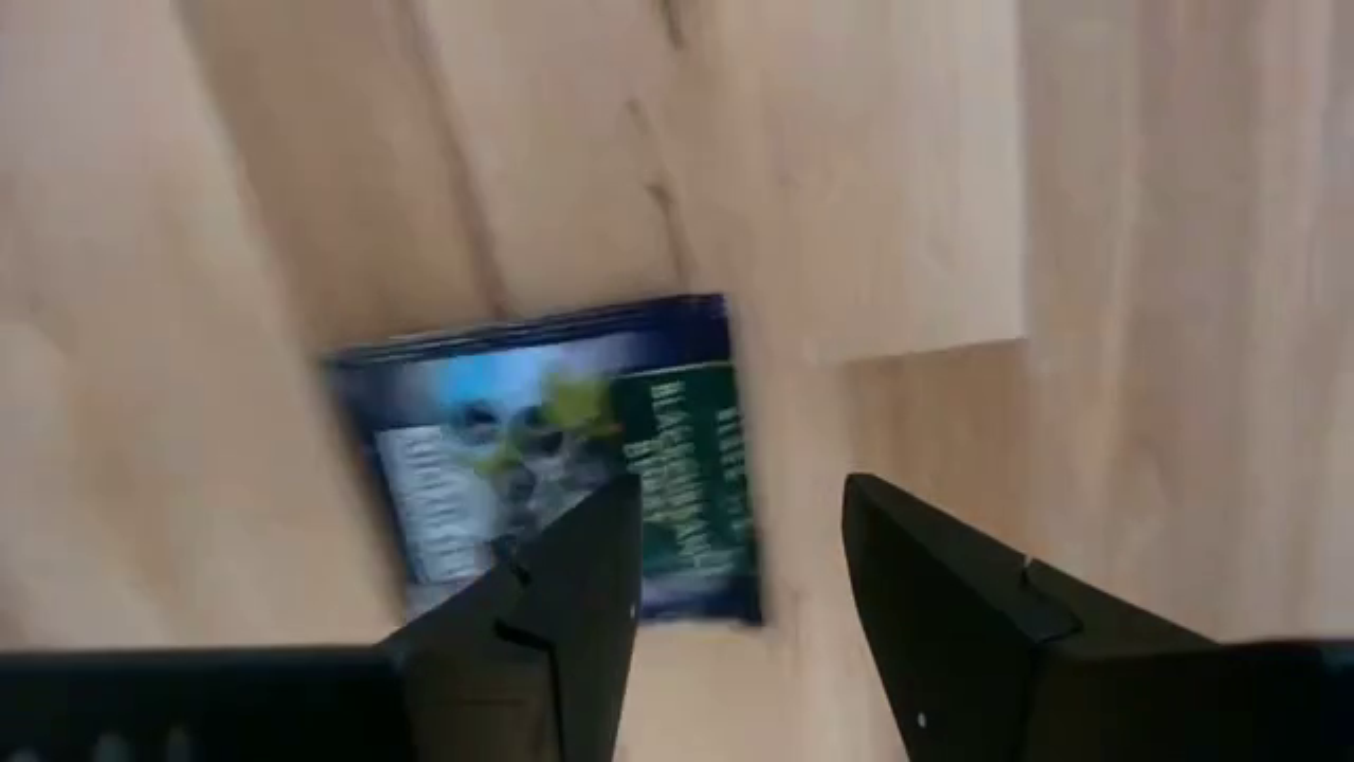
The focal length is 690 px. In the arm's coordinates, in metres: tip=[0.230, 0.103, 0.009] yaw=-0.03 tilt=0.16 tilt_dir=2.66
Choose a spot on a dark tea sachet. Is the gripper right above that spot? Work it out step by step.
Dark tea sachet: at (563, 466)
Going straight down, the gripper lands at: (762, 443)
Offset right in the picture ≈ -0.037 m
Offset up in the picture ≈ -0.003 m
Picture right, in the arm's axes = (cos(yaw), sin(yaw)) = (cos(-0.03), sin(-0.03)) = (1.000, -0.030)
Picture up, in the arm's axes = (-sin(yaw), cos(yaw)) = (0.030, 1.000)
Move = offset right × picture right + offset up × picture up = -0.037 × (1.000, -0.030) + (-0.003) × (0.030, 1.000) = (-0.037, -0.002) m
New position = tip + move = (0.230, 0.103) + (-0.037, -0.002) = (0.193, 0.101) m
Distance to move = √((-0.037)² + (-0.002)²) = 0.037 m
Lined up (within 0.02 m)? 0.037 ≥ 0.02, so no
